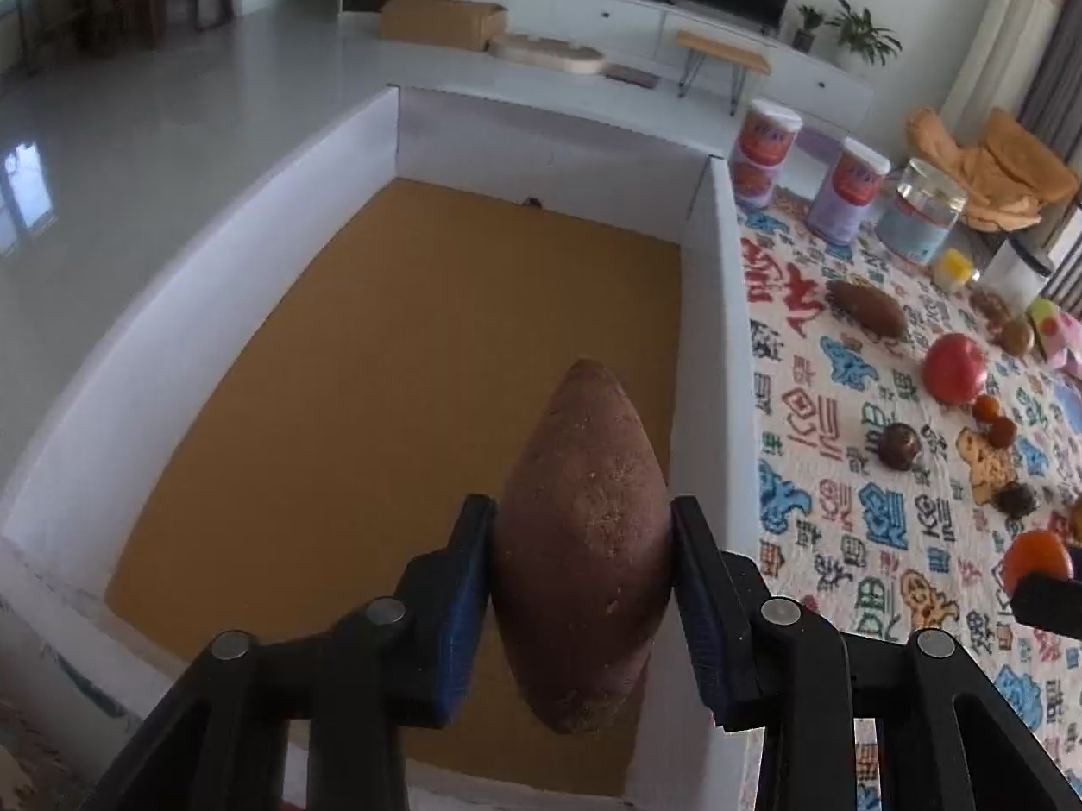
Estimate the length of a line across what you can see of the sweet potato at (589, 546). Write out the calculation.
Physical size: about 3.1 cm
Endpoints: (492, 546), (671, 546)
Size in the image = 671 - 492 = 179 px
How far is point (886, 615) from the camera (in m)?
0.276
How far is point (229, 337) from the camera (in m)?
0.286
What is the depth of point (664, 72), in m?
2.474
